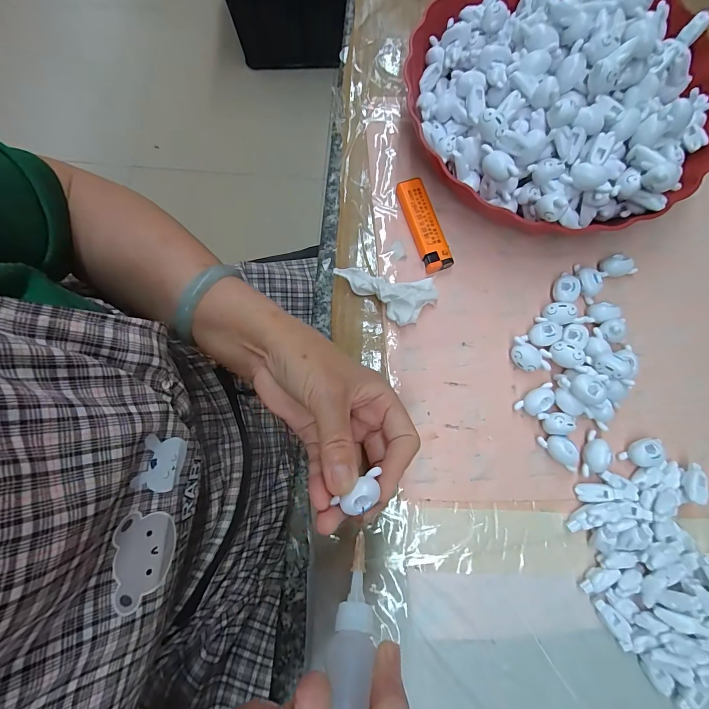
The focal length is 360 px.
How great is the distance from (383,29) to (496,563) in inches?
18.89

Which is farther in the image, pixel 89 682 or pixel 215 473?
pixel 215 473

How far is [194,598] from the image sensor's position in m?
0.319

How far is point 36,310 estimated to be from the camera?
0.172 m

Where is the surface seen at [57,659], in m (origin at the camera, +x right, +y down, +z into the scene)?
(-0.136, 0.140, 0.166)

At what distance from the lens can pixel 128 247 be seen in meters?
0.263

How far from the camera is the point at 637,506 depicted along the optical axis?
0.258 m

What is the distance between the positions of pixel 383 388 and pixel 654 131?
270 millimetres

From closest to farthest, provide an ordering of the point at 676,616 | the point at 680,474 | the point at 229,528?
the point at 676,616, the point at 680,474, the point at 229,528

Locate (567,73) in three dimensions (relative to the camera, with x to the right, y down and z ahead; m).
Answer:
(0.157, -0.206, 0.266)

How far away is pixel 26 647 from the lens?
0.509ft

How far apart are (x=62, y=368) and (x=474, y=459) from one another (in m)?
0.262

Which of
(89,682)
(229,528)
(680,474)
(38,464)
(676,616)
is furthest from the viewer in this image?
(229,528)

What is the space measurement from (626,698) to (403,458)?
0.763 feet

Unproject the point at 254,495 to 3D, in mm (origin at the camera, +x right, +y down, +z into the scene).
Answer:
(-104, 148, 379)

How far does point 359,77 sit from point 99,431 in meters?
0.363

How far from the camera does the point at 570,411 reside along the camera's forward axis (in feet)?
0.897

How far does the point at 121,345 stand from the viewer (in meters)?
0.198

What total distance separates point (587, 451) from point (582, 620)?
0.384 ft

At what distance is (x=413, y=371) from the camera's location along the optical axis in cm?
28.6

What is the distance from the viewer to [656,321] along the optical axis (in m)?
0.295

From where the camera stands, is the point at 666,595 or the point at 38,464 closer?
the point at 38,464

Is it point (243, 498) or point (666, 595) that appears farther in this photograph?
point (243, 498)
